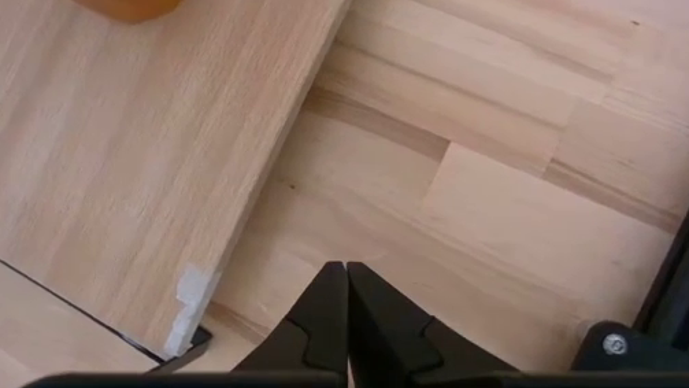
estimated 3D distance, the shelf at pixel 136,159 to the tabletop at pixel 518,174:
195 millimeters
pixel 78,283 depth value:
209 millimeters
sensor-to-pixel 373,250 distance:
242 millimeters
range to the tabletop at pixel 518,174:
239 millimeters
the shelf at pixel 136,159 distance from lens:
211 millimeters
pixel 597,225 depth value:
233 millimeters
